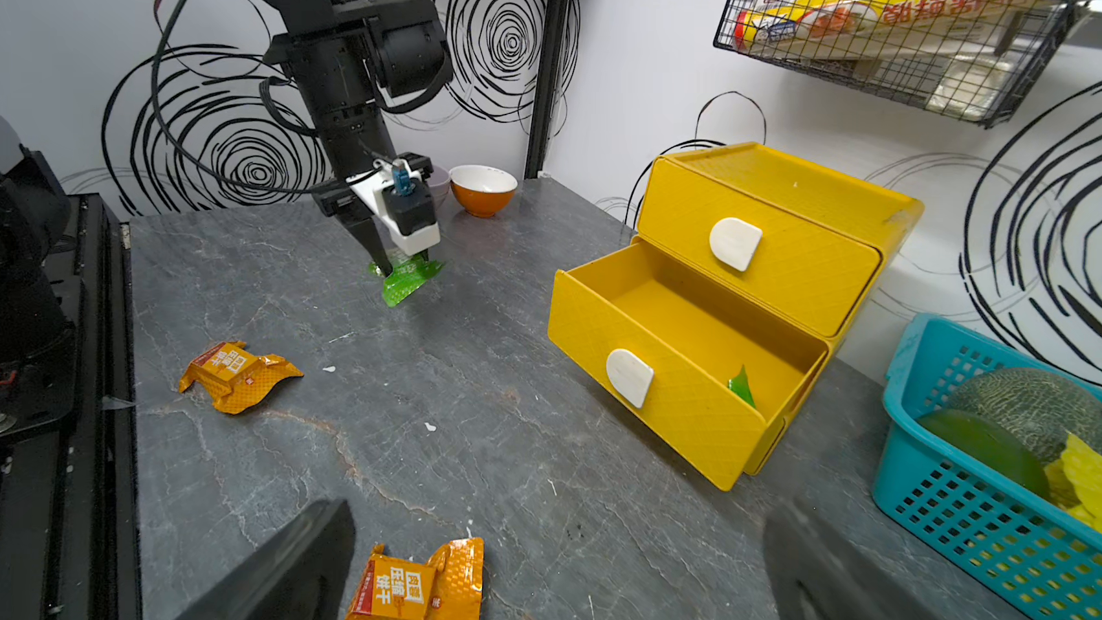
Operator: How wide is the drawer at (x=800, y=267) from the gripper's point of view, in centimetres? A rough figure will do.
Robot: about 7 cm
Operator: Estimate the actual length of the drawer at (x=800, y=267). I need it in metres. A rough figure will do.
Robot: about 0.18 m
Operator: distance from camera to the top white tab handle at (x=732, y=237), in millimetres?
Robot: about 347 mm
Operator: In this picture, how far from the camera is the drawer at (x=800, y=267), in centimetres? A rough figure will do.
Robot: about 32 cm
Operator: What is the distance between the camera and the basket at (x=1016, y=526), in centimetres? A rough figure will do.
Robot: about 31 cm
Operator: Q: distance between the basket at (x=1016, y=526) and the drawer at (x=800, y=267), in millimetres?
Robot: about 231 mm
